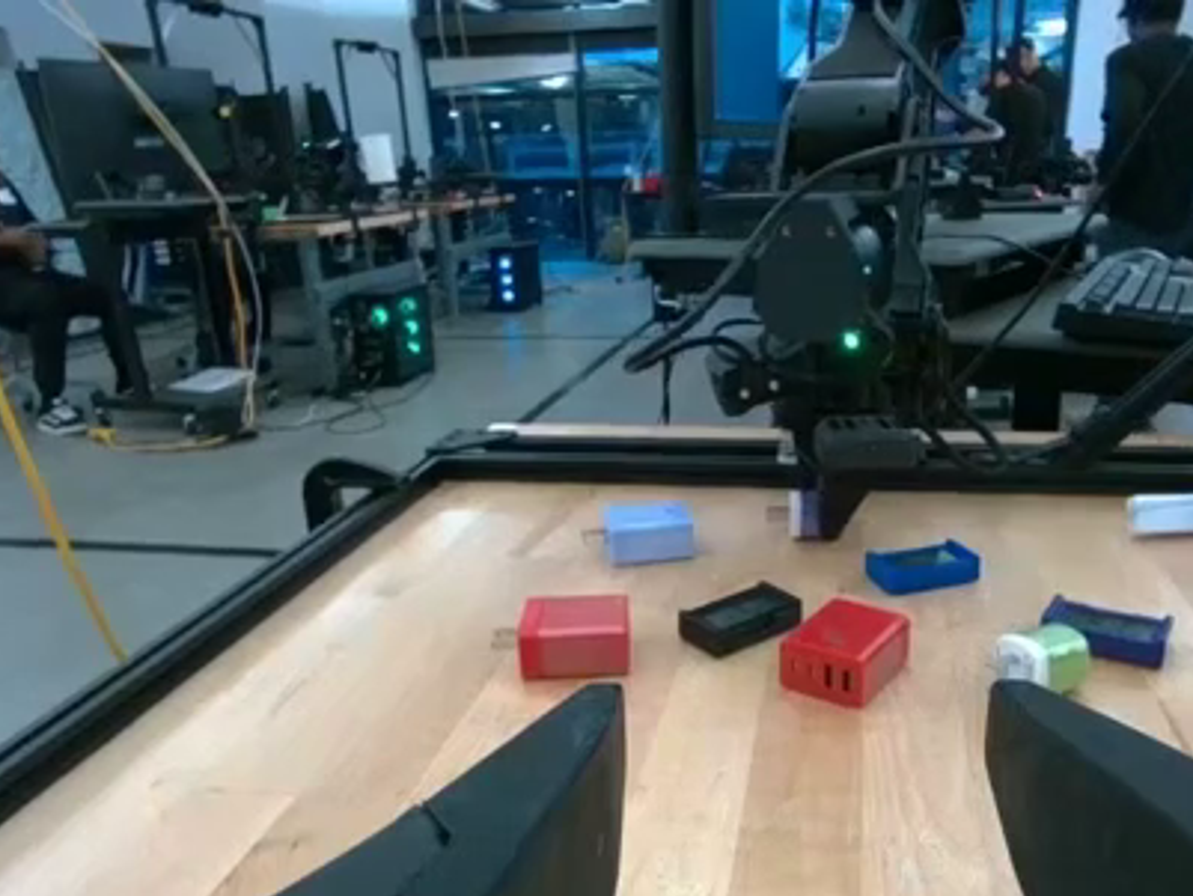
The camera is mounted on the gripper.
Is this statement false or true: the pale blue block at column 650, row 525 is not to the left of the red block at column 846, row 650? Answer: false
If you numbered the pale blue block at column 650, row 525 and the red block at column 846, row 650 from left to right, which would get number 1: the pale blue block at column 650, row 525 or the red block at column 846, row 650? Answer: the pale blue block
